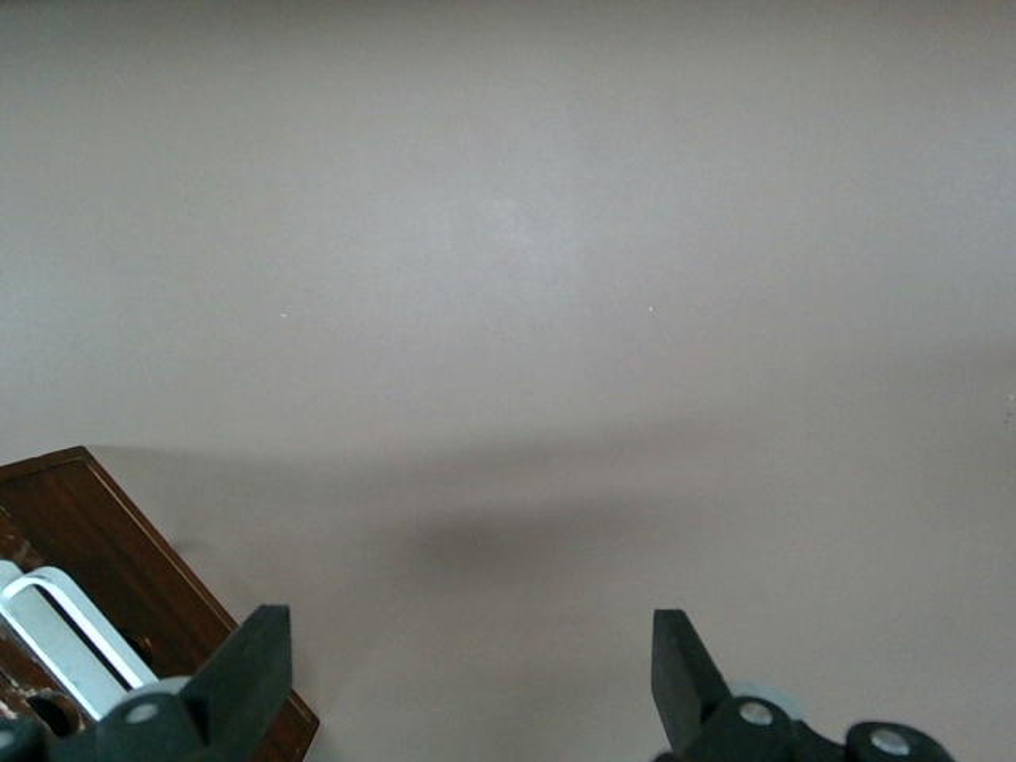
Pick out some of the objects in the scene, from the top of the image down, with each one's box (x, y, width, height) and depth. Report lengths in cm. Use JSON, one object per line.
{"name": "dark brown wooden board", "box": [0, 448, 319, 314], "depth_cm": 52.2}
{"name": "white metal handle", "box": [0, 560, 159, 159], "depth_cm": 42.4}

